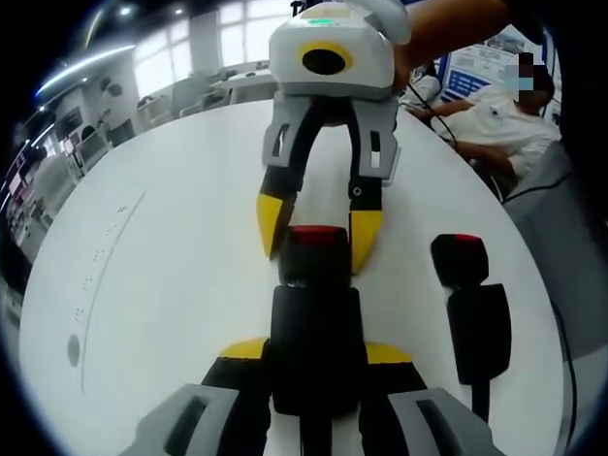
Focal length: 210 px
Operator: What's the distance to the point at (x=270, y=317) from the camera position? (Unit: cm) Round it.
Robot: 13
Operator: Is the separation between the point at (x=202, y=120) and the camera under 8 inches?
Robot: No.
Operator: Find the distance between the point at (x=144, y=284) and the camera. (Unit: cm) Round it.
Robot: 15
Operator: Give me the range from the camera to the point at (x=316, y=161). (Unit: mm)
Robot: 271
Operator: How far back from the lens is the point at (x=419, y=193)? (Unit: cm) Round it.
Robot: 23
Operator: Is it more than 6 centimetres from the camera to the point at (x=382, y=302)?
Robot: Yes.
